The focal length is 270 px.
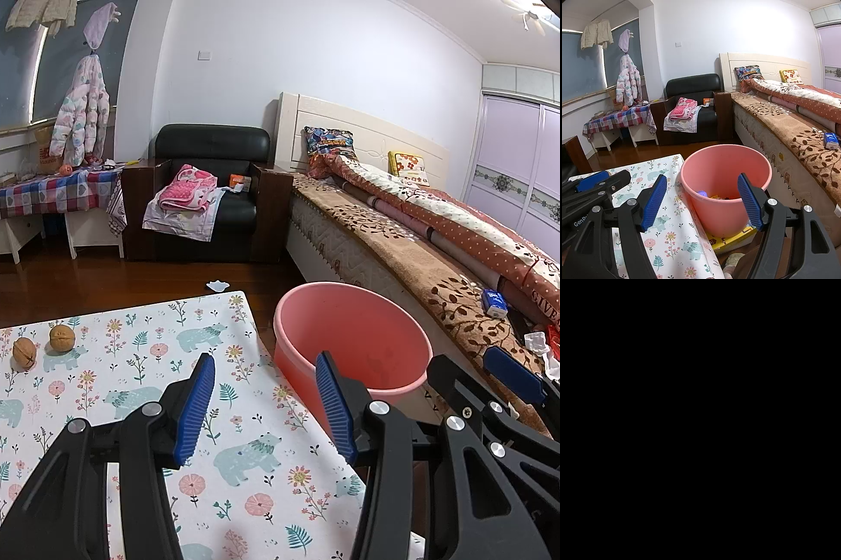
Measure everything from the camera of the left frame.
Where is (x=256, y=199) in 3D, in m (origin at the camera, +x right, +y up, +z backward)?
(-0.125, 0.434, -1.377)

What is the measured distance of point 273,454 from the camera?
204mm

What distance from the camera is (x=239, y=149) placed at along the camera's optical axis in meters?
1.65

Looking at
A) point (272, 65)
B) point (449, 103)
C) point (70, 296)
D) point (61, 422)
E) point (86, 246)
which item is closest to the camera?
point (61, 422)

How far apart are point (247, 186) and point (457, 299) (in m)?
1.35

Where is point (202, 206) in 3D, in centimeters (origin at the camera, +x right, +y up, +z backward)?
(-38.1, 36.9, -124.2)

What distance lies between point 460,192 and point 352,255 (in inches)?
100.62

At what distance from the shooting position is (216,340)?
1.056 ft

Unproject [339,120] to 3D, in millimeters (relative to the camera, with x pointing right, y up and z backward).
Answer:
(469, 1228, -1743)

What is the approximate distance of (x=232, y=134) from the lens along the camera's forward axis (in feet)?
5.34

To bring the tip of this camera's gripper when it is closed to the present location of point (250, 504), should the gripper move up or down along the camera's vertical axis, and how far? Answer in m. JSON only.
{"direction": "down", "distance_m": 0.141}

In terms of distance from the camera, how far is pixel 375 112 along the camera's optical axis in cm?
184.5

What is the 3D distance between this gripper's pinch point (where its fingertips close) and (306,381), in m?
0.15

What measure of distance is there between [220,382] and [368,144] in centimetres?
216.7

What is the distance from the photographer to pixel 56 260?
1249 millimetres

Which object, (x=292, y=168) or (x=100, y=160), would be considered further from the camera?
(x=292, y=168)

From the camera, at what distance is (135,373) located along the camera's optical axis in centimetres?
25.1

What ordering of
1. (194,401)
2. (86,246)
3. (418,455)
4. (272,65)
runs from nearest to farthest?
1. (418,455)
2. (194,401)
3. (86,246)
4. (272,65)

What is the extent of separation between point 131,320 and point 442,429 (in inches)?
13.77

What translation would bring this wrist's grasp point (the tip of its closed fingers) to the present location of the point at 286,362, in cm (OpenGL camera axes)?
(1.5, -5.0, -15.6)

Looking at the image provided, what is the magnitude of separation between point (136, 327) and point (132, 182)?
115.2 cm

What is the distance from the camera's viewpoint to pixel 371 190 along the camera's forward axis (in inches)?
46.05

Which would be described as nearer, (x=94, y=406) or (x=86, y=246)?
(x=94, y=406)

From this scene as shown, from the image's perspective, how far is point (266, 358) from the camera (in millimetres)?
300

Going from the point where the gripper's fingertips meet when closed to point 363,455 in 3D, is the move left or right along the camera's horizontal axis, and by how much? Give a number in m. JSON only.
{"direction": "right", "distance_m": 0.031}

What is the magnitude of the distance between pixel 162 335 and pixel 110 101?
2.06 meters
